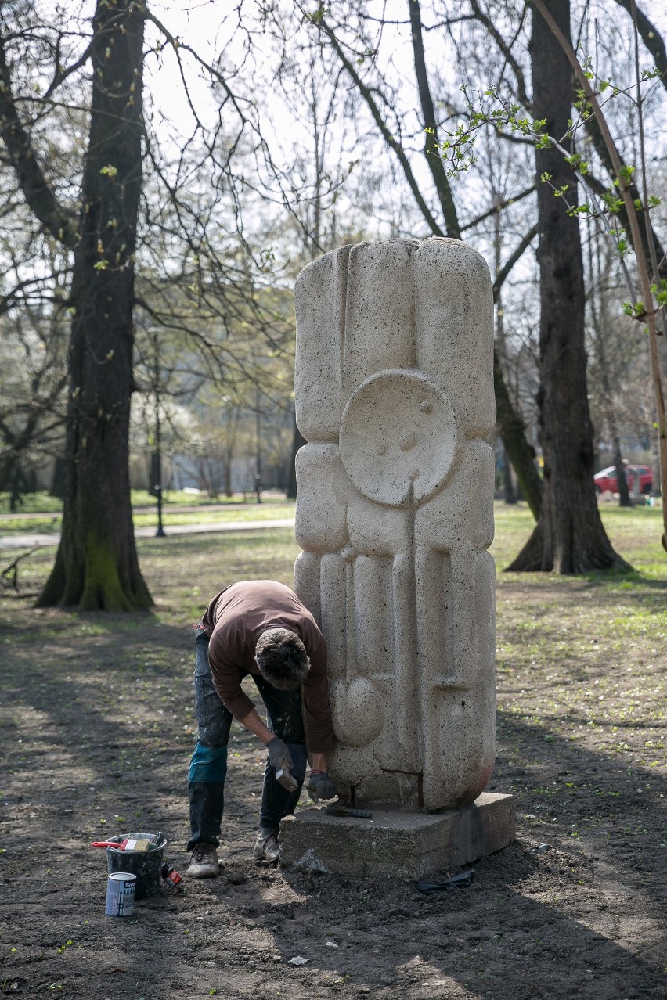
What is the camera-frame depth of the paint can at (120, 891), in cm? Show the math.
Opposite edges: (122, 872), (118, 916)
True size across the line of sight ≈ 18.4 cm
Size in pixels = √((122 - 118)² + (916 - 872)²) = 44 px
Focal length ≈ 1010 px
Distance from the camera = focal length · true size / size in pixels = 1010 · 18.4 / 44 = 422.4 cm
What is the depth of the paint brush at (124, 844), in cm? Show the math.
Opposite edges: (91, 842), (150, 846)
True size across the line of sight ≈ 26.1 cm
Size in pixels = √((150 - 91)² + (846 - 842)²) = 59 px
Distance from the camera = focal length · true size / size in pixels = 1010 · 26.1 / 59 = 446.8 cm
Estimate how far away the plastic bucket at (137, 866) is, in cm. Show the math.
Opposite edges: (136, 832), (136, 899)
True size across the line of sight ≈ 29.4 cm
Size in pixels = 899 - 832 = 67 px
Distance from the camera = focal length · true size / size in pixels = 1010 · 29.4 / 67 = 443.2 cm
